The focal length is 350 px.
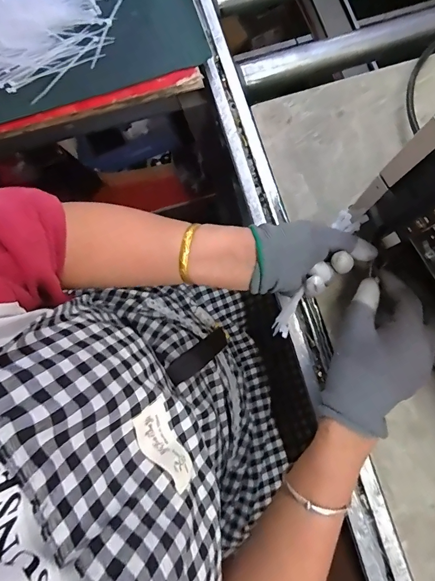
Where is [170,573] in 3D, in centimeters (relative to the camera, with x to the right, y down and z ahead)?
(-2.2, 16.2, 25.3)

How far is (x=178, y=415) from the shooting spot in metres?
0.33

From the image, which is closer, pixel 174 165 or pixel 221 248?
pixel 221 248

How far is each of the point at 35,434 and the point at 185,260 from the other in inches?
6.39

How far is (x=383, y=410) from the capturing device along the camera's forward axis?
0.32m

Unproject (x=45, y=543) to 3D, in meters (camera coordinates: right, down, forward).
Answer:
(-0.084, 0.124, 0.227)

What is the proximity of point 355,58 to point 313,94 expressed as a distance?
113mm

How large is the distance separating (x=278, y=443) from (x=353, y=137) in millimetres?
459

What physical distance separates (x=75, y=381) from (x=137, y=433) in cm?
6.6

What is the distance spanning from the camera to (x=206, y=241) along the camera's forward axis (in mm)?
336

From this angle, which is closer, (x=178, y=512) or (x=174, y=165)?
(x=178, y=512)

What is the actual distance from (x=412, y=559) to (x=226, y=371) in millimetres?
262

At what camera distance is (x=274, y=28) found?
2.837 ft

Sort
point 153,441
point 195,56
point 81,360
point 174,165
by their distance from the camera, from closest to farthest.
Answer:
point 81,360 < point 153,441 < point 195,56 < point 174,165

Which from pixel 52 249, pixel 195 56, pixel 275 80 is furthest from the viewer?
pixel 275 80

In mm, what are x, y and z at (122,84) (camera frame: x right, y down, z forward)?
(-118, -266, 431)

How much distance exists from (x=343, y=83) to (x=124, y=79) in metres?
0.29

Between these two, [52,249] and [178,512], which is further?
[52,249]

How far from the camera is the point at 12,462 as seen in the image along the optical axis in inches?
8.79

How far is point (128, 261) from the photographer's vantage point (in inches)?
13.50

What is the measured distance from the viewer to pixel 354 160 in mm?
408

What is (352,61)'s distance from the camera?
0.44 m

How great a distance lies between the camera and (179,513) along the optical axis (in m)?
0.28
